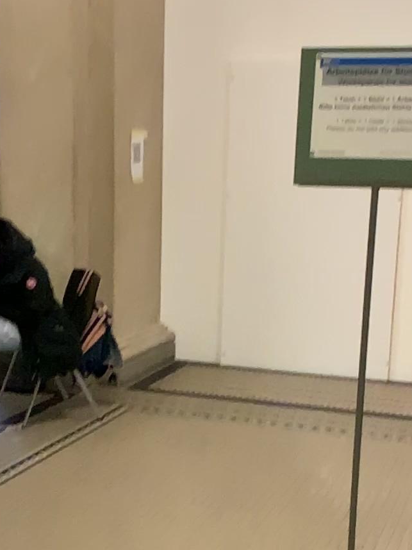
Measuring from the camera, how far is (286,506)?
173 inches

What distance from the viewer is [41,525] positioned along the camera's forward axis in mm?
4085

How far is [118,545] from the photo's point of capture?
3905mm

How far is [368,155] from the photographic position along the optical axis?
3.10 m

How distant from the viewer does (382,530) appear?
13.6ft
